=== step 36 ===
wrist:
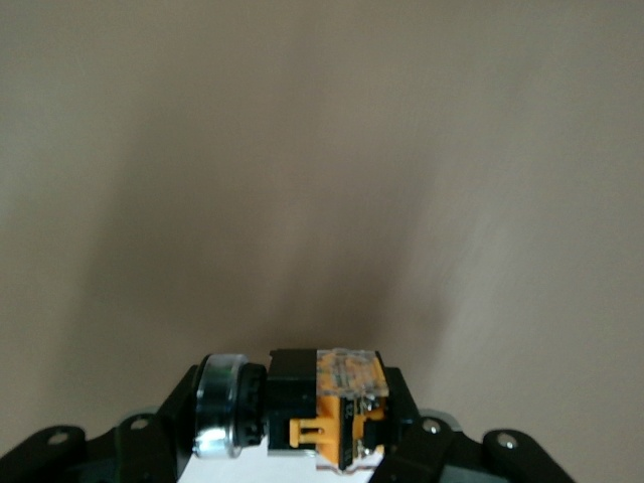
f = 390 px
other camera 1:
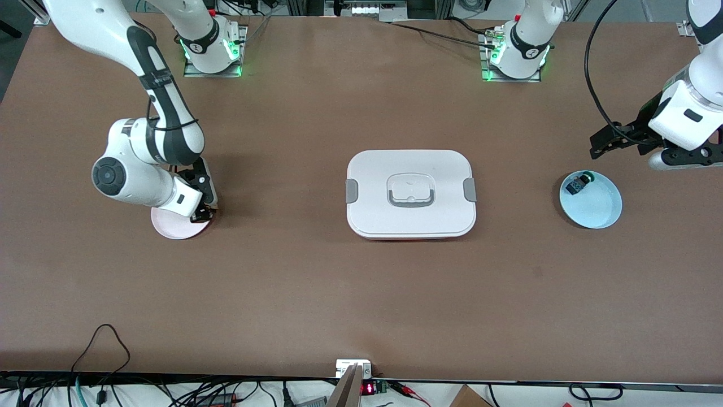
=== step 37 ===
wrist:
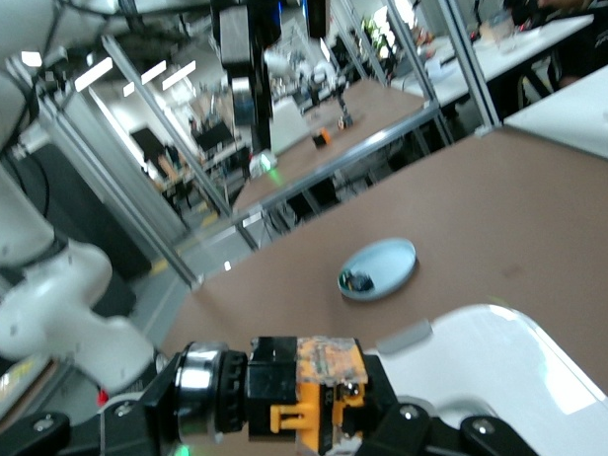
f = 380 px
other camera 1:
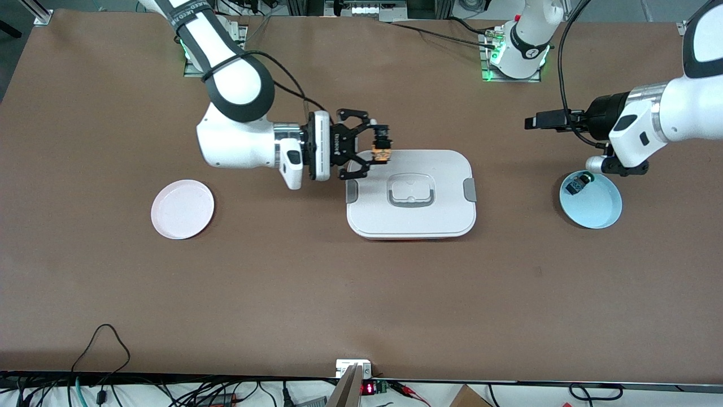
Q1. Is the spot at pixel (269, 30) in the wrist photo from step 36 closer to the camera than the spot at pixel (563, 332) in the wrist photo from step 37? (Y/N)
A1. Y

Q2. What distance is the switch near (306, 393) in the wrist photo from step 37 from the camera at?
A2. about 12.3 cm

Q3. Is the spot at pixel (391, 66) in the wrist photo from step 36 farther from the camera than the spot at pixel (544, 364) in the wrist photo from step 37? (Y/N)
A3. N

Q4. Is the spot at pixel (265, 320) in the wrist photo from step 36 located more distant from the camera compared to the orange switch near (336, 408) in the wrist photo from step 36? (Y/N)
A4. Y

